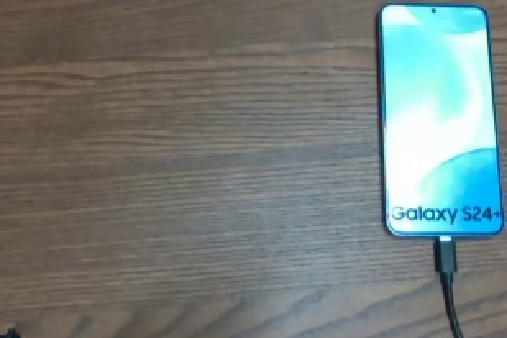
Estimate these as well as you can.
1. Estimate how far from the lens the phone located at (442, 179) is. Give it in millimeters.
Depth: 339 mm.
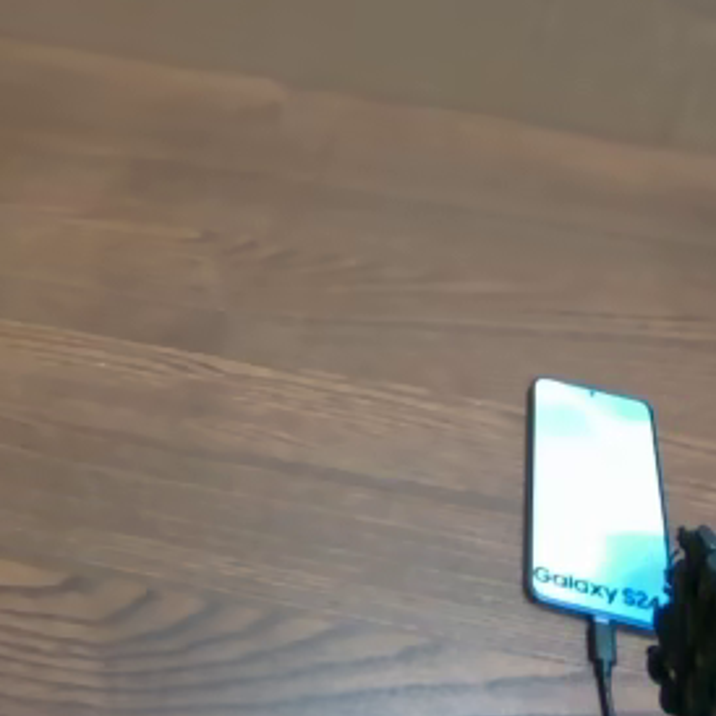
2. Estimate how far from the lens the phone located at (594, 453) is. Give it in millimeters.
Depth: 501 mm.
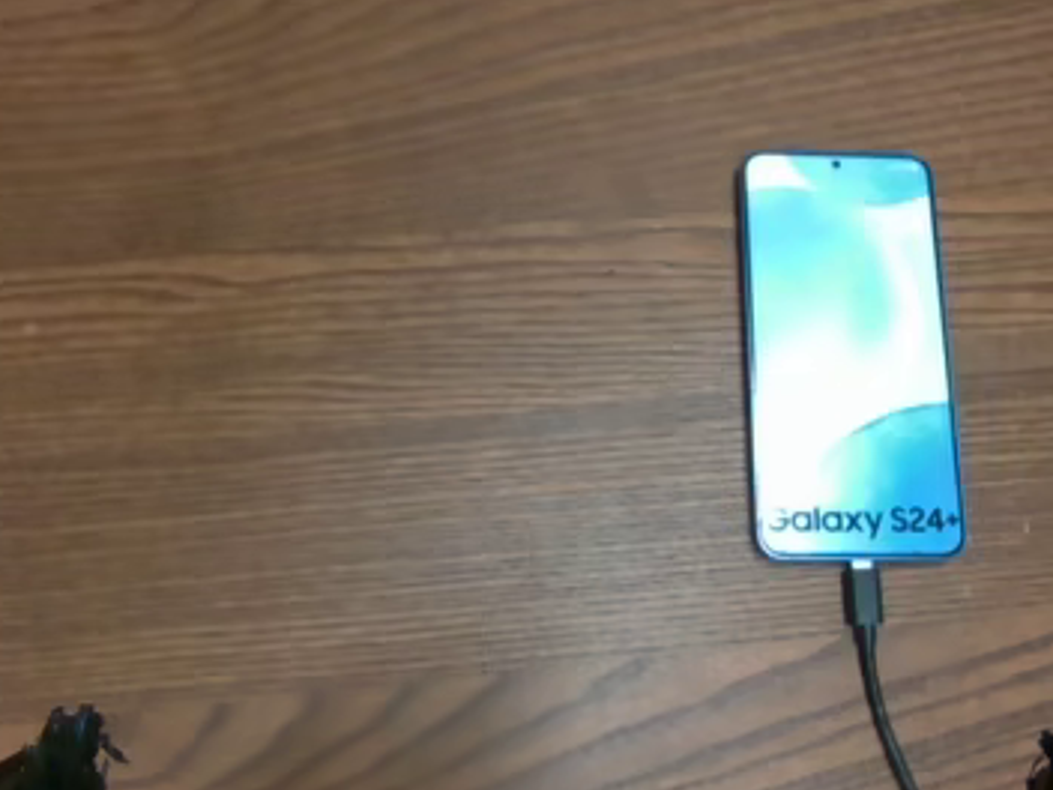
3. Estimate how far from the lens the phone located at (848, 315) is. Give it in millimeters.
Depth: 362 mm.
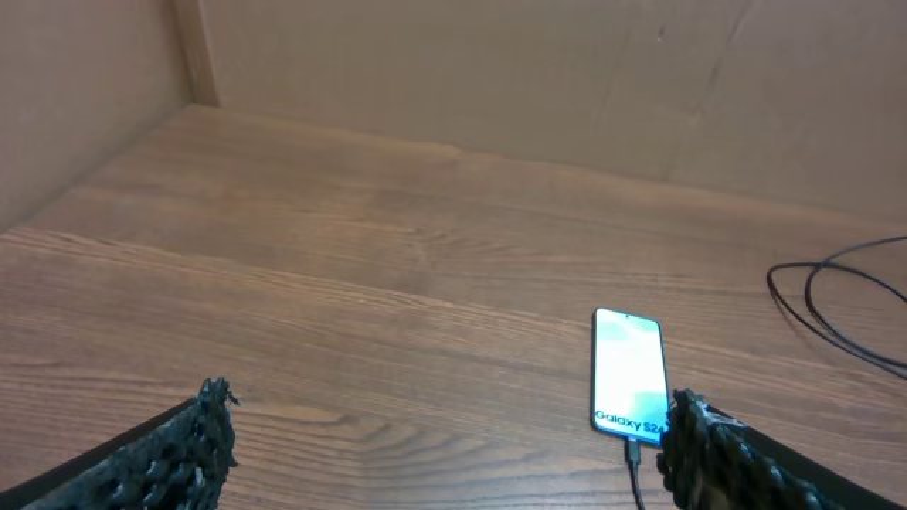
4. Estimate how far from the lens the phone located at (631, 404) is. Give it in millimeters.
Depth: 449 mm.
